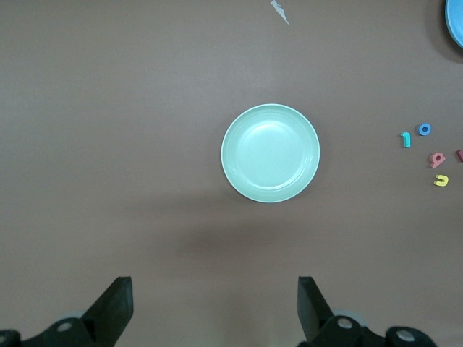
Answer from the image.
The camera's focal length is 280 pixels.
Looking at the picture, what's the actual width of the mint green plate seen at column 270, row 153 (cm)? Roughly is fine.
19cm
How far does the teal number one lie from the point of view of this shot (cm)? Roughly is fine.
58cm
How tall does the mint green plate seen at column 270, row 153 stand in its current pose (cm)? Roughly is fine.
2cm
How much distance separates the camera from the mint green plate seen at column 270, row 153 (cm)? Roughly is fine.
58cm
